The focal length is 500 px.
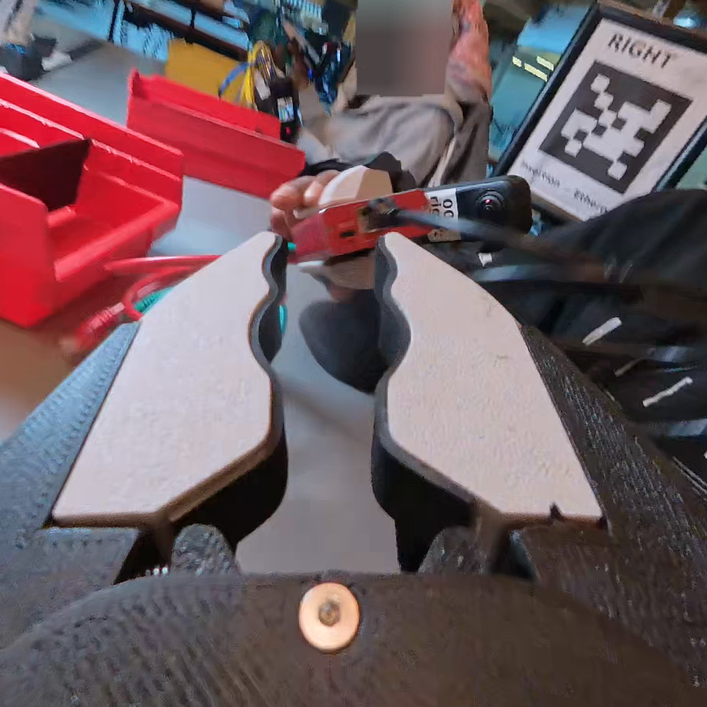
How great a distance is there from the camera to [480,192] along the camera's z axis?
1.157ft

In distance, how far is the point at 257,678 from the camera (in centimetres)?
5.1

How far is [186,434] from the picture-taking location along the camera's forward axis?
0.245 ft

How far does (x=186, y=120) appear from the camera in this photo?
69.2 cm

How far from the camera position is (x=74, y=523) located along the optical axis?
2.55 inches

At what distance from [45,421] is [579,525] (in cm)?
7.5

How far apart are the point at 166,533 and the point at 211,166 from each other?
2.561 feet

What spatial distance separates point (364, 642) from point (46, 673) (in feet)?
0.10

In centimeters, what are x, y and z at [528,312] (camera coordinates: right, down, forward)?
(17.2, -4.6, 50.1)

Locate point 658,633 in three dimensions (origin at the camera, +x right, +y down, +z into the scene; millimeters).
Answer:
(32, 28, 59)

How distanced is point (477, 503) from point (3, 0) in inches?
50.30

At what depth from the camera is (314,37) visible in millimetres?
3029

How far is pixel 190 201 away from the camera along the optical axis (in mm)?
641

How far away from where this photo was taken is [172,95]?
83.7 centimetres

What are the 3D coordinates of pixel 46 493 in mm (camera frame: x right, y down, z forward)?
(-40, 17, 67)

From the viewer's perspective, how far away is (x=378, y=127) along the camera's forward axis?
1.13 meters
